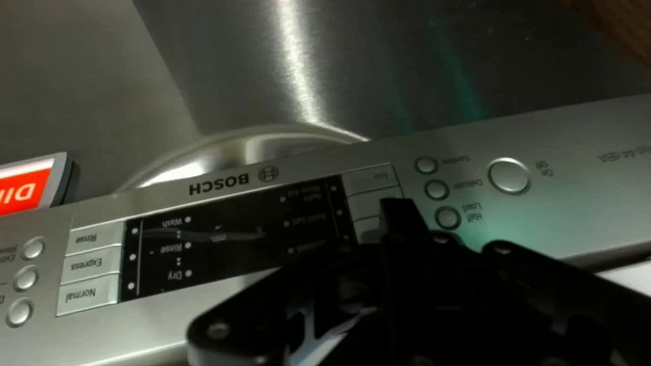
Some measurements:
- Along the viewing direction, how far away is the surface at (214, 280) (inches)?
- 7.2 in.
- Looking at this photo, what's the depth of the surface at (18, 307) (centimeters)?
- 18.3 cm.
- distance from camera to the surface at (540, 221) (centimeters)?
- 18.9 cm.
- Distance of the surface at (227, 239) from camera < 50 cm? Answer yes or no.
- Yes.
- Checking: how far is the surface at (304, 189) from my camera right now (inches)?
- 8.1 in.
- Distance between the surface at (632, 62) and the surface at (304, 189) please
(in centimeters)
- 26.1 cm.
